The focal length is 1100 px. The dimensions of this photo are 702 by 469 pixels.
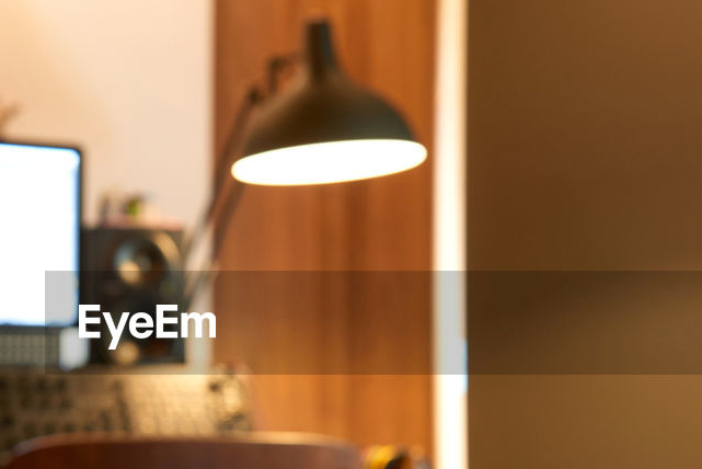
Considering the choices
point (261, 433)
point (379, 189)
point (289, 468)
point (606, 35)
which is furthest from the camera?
point (379, 189)

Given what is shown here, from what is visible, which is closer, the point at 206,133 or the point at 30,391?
the point at 30,391

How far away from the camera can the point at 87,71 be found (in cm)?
250

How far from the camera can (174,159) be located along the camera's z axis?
8.47 ft

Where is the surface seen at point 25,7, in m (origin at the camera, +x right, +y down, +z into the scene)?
(-0.72, -0.50, 2.44)

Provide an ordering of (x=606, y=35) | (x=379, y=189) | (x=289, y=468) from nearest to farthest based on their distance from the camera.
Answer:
(x=289, y=468), (x=606, y=35), (x=379, y=189)

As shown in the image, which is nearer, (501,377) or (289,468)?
(289,468)

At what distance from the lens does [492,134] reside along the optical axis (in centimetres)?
200

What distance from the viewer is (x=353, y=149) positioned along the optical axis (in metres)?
1.85

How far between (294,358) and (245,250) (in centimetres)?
32

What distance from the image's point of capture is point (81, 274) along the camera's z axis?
2.04 metres

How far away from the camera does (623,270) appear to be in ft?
5.14

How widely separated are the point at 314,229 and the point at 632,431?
111cm

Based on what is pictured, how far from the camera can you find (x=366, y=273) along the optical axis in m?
2.36

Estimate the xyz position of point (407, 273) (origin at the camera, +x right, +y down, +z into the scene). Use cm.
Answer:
(11, 8, 226)

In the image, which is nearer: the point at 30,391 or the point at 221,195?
the point at 30,391

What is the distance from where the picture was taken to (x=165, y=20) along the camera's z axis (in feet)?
8.65

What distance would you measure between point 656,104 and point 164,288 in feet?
3.30

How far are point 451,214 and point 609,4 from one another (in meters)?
0.67

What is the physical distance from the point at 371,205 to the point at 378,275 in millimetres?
158

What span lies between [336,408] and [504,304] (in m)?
0.67

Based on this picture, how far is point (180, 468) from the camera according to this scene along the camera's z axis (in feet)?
3.75

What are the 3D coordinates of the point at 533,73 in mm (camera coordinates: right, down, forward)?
(298, -262, 1874)
